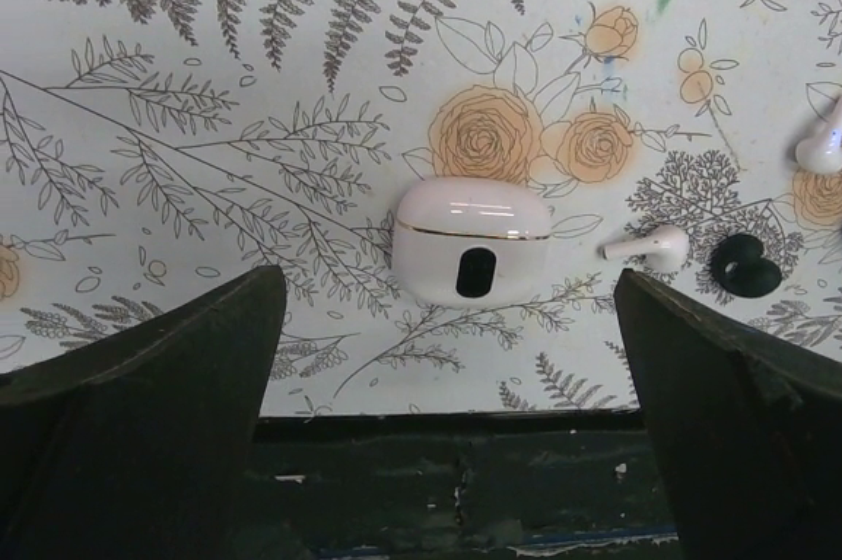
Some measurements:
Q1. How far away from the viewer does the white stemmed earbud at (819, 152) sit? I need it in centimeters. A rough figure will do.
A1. 21 centimeters

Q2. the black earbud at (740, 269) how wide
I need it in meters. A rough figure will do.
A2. 0.02 meters

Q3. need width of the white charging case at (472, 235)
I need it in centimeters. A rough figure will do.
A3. 5 centimeters

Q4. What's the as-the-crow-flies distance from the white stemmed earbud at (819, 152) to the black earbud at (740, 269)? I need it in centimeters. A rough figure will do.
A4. 5 centimeters

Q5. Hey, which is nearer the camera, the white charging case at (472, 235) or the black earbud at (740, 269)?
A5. the white charging case

